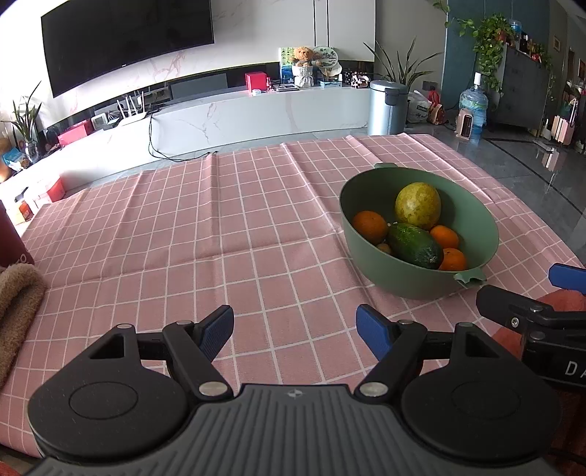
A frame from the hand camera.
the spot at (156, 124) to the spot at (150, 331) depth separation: 1.147 m
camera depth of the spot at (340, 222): 0.389 m
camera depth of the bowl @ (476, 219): 0.299 m
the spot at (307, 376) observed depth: 0.235 m
